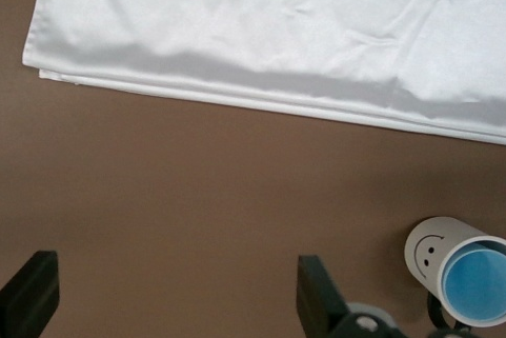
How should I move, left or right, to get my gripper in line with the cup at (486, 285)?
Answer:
Right.
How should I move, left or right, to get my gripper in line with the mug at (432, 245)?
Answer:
Right.
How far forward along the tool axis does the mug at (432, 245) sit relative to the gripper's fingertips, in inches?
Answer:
11 inches.
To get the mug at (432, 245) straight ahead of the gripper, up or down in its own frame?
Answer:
Down.
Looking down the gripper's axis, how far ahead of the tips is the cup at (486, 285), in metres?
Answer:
0.25 metres.
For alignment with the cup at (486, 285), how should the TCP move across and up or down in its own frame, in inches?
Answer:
Right by 12 inches, down by 5 inches.
